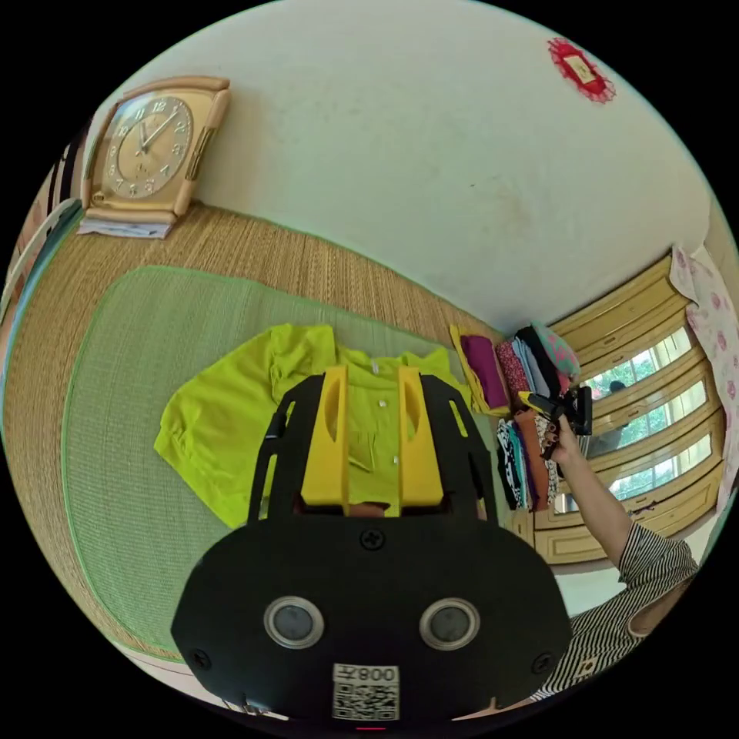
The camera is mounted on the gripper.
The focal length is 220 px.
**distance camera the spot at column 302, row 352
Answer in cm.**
39.6 centimetres.

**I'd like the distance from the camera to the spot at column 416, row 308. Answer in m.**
0.746 metres.

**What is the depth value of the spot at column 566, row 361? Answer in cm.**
79.5 centimetres.

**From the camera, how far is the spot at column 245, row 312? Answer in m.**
0.380 metres.

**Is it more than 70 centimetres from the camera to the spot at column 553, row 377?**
Yes.

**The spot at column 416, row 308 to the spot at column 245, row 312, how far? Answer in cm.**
56.3 centimetres.

